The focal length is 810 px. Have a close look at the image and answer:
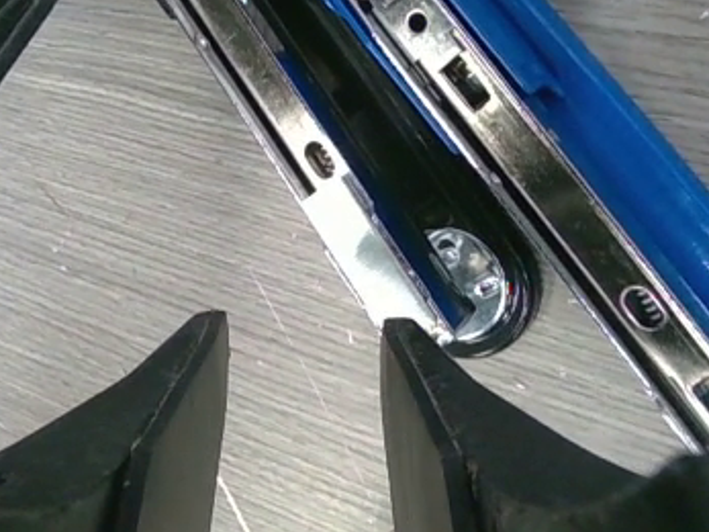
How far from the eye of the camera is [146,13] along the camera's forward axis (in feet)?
0.711

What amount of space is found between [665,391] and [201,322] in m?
0.091

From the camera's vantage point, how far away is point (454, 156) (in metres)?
0.177

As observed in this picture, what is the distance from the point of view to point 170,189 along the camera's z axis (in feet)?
0.764

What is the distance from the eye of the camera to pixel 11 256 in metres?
0.273

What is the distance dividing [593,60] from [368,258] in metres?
0.063

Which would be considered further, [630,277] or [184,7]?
[184,7]

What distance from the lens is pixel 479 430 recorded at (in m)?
0.091

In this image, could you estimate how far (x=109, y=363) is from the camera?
0.882 feet

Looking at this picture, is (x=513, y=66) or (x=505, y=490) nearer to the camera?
(x=505, y=490)

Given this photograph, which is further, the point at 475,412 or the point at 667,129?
the point at 667,129

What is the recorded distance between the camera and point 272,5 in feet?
0.571

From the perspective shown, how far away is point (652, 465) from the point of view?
0.198 m

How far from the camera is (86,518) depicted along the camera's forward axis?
6.1 cm

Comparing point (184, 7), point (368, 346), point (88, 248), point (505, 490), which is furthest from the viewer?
point (88, 248)

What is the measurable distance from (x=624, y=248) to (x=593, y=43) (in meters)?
0.046

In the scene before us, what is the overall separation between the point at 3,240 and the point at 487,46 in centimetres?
19.1

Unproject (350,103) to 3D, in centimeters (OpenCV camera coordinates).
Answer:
(-0.1, -3.6, 17.7)

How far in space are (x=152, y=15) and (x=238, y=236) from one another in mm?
65

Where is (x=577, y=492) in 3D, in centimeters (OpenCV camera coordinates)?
(1.9, 2.0, 7.1)

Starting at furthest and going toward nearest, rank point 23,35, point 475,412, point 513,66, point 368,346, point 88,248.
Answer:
point 88,248 → point 368,346 → point 513,66 → point 23,35 → point 475,412

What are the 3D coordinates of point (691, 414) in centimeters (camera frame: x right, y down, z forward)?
(6.5, 2.9, 15.9)

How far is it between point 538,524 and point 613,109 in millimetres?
134
